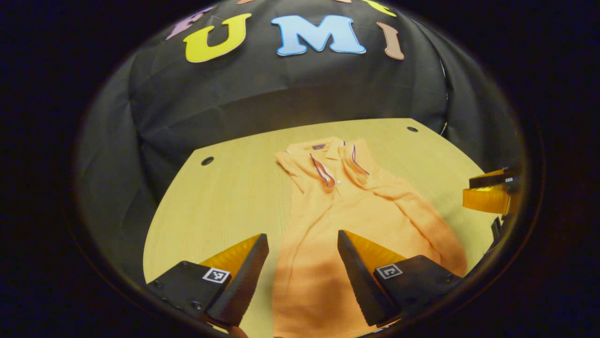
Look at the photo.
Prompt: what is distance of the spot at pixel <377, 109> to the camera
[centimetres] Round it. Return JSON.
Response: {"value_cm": 62}

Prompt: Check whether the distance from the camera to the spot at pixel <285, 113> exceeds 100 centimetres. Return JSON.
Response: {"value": false}

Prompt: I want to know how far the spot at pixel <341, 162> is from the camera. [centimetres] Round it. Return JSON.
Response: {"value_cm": 39}

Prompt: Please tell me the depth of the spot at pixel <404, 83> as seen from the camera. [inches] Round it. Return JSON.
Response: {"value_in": 19}

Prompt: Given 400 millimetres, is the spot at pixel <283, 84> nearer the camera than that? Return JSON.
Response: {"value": false}

